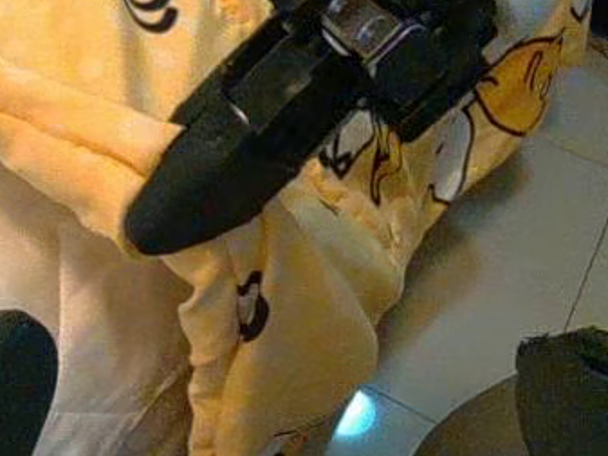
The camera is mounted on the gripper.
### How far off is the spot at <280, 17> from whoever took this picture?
19.8 centimeters

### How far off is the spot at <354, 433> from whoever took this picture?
87.2 centimeters

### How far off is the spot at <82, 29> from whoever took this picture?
30.3 centimeters

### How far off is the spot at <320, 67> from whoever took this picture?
19.3 centimeters

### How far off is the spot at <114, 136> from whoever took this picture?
21.8 centimeters

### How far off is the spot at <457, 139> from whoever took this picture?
85.1 centimeters

